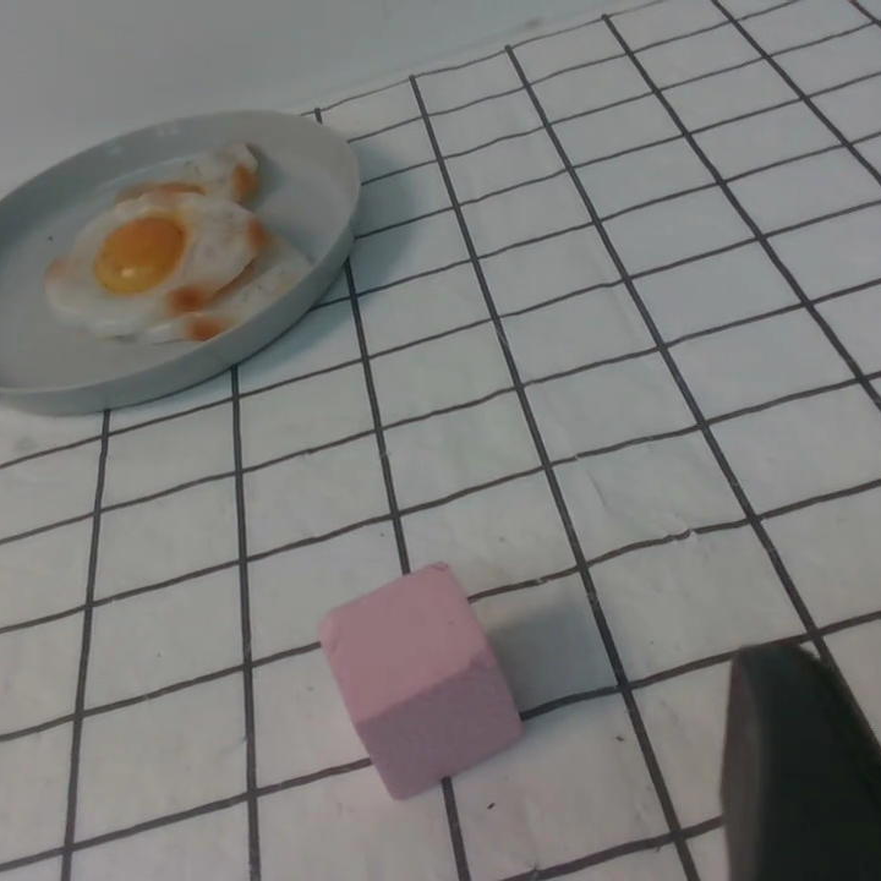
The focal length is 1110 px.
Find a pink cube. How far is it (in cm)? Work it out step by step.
Location: (414, 665)
Endpoints: (376, 590), (462, 769)
Size in pixels = sqrt((462 - 376)^2 + (769 - 590)^2) = 199 px
True size ≈ 4.7 cm
Depth = focal length * true size / size in pixels = 1110 * 4.7 / 199 = 26.2 cm
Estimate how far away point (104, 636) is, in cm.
32.5
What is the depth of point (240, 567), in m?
0.332
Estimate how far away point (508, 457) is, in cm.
33.8
